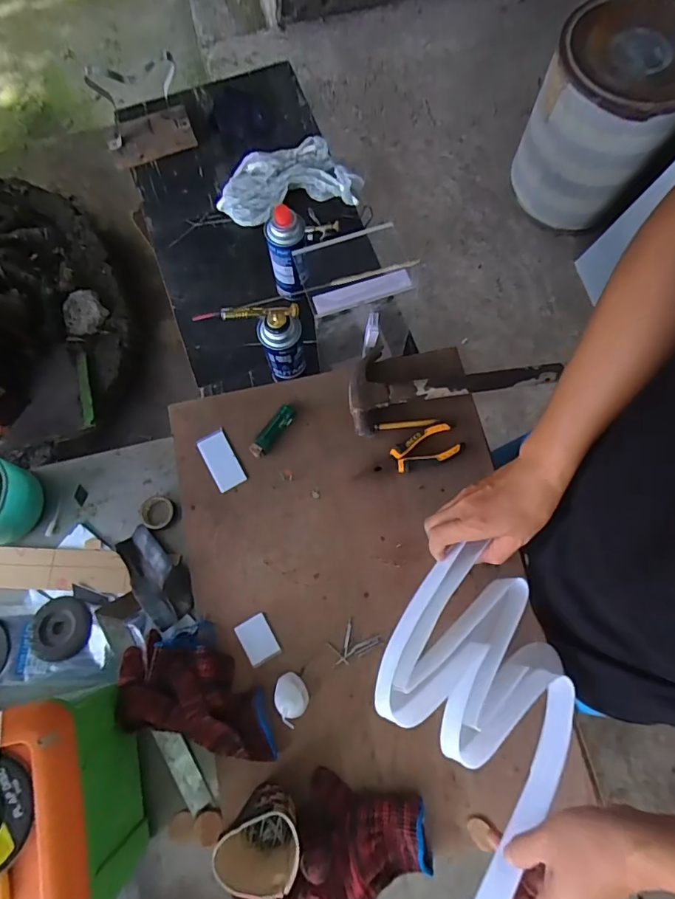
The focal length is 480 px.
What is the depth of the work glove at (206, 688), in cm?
55.3
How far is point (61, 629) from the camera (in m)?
0.602
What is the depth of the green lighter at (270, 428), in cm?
65.7
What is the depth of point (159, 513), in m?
0.630
